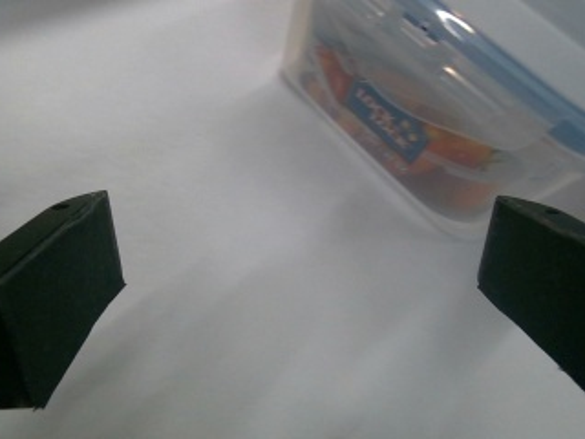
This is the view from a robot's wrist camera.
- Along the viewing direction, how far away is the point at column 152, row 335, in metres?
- 0.11 metres
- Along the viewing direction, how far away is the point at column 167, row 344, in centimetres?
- 11 centimetres
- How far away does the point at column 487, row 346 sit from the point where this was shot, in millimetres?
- 135 millimetres
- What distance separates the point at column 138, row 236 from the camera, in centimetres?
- 13 centimetres
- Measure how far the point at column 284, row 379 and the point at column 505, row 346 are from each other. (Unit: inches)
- 3 inches
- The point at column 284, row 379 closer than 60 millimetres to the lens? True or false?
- False
